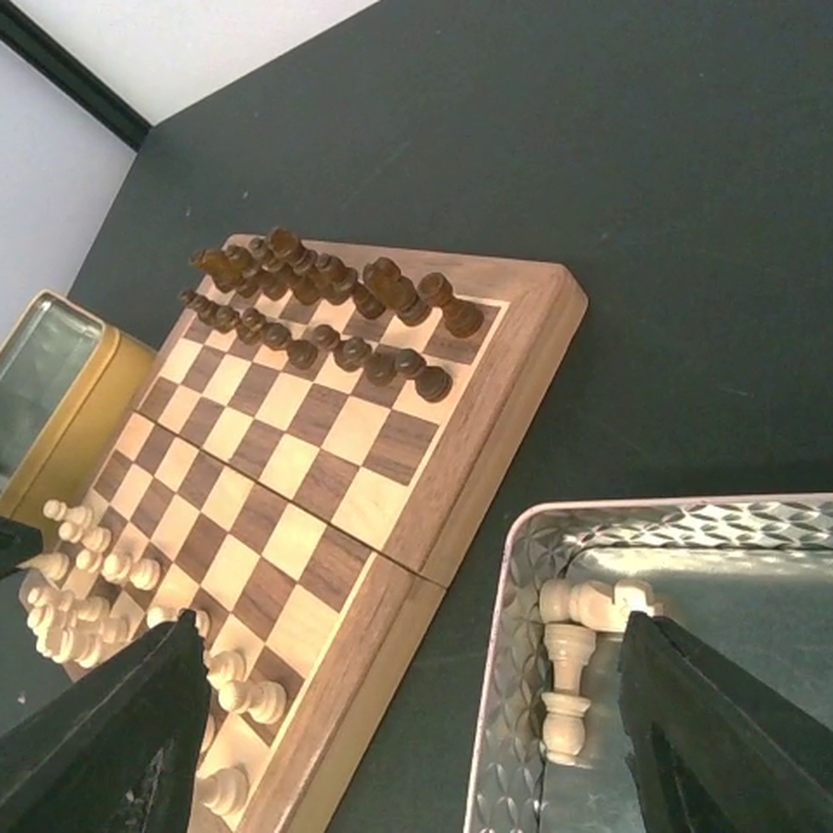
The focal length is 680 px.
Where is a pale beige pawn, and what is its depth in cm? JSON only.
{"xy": [568, 642], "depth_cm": 22.1}
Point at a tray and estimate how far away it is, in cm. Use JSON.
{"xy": [823, 590], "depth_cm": 19.9}
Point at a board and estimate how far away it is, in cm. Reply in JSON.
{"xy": [398, 469], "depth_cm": 29.0}
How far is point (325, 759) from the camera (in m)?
0.254
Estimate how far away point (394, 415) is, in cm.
30.6
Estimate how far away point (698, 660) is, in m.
0.075
